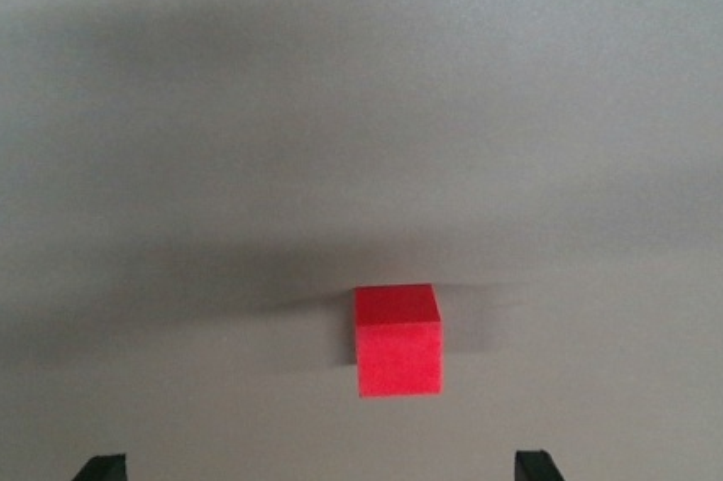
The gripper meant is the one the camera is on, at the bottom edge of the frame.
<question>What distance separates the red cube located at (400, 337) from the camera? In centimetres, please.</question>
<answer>about 26.5 centimeters</answer>
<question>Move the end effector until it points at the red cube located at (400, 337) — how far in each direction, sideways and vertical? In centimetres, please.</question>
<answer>2.6 centimeters right and 0.3 centimeters up</answer>
